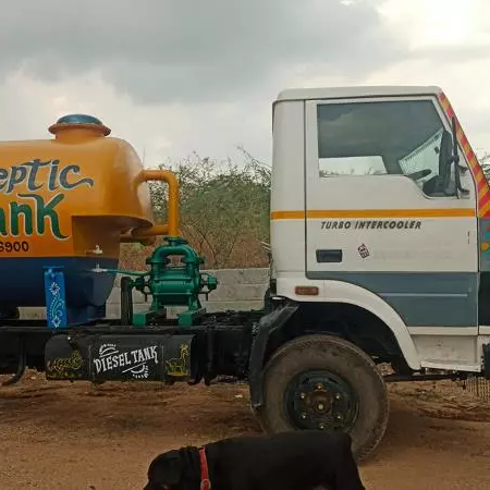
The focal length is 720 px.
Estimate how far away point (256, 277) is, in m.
8.984
